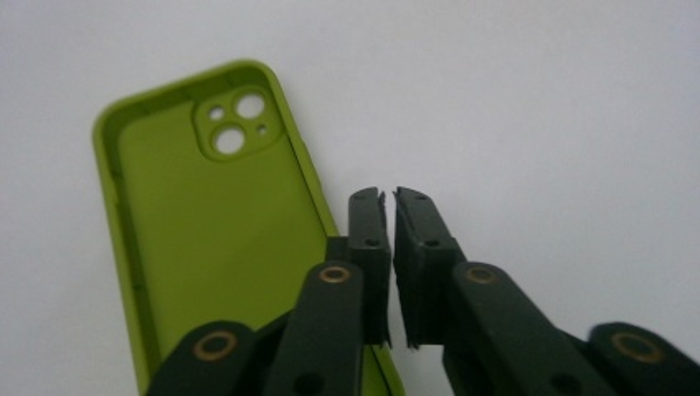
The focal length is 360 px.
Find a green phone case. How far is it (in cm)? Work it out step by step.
Location: (222, 226)
Edge pixels: (116, 251), (318, 183)
Apparent size = √((318 - 116)² + (251 - 183)²) = 213 px
Physical size ≈ 7.5 cm
Depth = focal length · physical size / apparent size = 360 · 7.5 / 213 = 12.7 cm
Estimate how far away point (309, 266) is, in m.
0.132
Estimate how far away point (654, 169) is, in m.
0.143
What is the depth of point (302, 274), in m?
0.131
